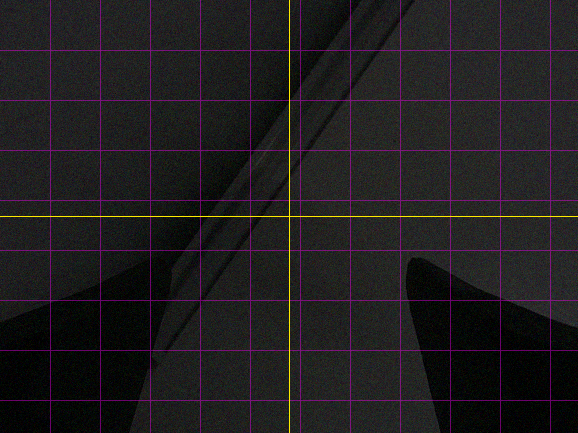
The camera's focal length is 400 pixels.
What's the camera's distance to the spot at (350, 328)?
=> 262 mm.
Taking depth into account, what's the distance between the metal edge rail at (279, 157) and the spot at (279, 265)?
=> 86 mm.
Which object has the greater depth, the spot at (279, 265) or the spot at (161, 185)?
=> The spot at (161, 185).
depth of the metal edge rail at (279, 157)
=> 311 mm.
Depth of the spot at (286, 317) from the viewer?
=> 275 mm.
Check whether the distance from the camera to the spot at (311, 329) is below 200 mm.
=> No.
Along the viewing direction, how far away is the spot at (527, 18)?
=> 268 mm.
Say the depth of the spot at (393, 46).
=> 290 mm.
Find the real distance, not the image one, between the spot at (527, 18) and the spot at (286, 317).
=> 267 mm.
